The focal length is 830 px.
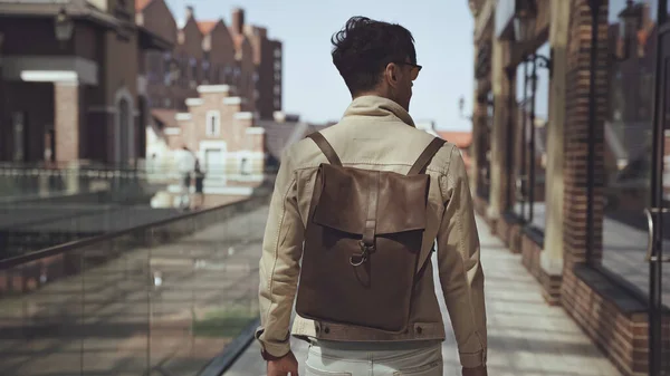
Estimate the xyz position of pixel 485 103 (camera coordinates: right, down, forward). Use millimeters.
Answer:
(4176, -2360, 23078)

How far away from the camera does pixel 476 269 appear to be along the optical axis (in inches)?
97.3

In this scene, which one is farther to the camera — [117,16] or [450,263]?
[117,16]

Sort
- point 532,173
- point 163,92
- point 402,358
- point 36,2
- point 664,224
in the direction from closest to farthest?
point 402,358 < point 664,224 < point 532,173 < point 36,2 < point 163,92

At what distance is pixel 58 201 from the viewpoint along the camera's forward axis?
25.5 metres

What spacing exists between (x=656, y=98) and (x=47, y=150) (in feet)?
112

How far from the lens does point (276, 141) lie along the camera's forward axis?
220ft

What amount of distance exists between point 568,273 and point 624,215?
84 centimetres

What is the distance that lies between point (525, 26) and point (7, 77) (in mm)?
26340

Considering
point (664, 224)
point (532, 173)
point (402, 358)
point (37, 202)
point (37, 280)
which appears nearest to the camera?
point (402, 358)

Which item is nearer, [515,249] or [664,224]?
[664,224]

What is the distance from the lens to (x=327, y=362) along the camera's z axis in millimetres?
2473

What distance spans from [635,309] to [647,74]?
7.19ft

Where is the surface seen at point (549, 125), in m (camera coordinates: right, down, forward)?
(2.40, -0.70, 9.27)

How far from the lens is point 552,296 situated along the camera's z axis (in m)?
8.95

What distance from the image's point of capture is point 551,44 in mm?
9617

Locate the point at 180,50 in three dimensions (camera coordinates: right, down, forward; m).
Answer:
(-14.50, -12.88, 77.81)

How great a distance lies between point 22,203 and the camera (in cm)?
2419

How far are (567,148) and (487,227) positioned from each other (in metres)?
10.2

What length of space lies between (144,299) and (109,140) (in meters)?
31.4

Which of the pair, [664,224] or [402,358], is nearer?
[402,358]

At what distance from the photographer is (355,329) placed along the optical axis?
2.42m

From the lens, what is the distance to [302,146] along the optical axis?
255 centimetres
